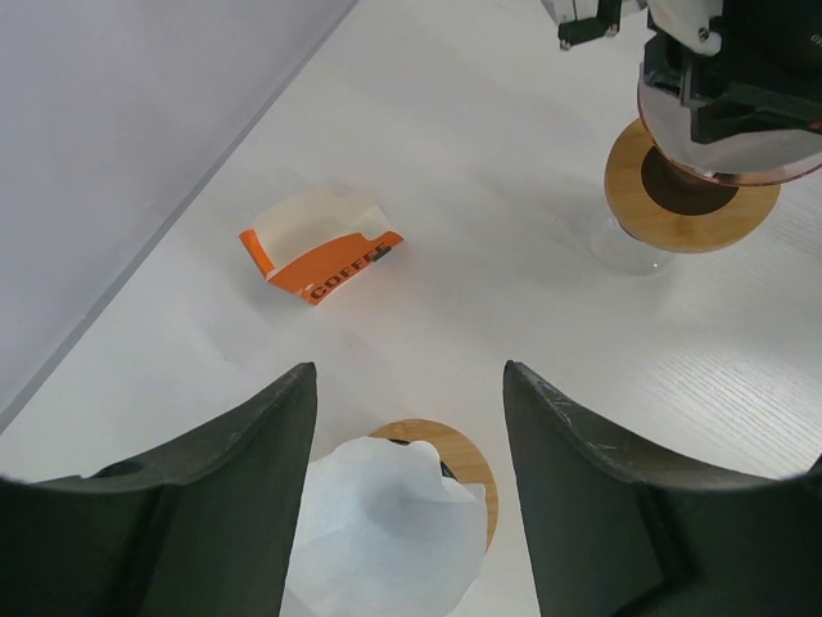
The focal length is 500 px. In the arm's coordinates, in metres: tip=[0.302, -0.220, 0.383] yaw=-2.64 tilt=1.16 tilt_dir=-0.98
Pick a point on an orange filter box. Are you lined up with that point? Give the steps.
Orange filter box: at (321, 237)
Going straight down, the gripper lands at: (496, 426)
Error right in the image ≈ -0.140 m
Error up in the image ≈ 0.166 m
Image right, in the arm's axes = (cos(yaw), sin(yaw)) = (cos(-2.64), sin(-2.64)) = (-0.877, -0.481)
Image up, in the arm's axes = (-sin(yaw), cos(yaw)) = (0.481, -0.877)
Move = error right × image right + error up × image up = -0.140 × (-0.877, -0.481) + 0.166 × (0.481, -0.877) = (0.203, -0.078) m
Goal = tip + move = (0.302, -0.220) + (0.203, -0.078) = (0.505, -0.298) m
Distance to move = √(0.203² + (-0.078)²) = 0.217 m
Lined up (within 0.02 m)? 0.217 ≥ 0.02, so no
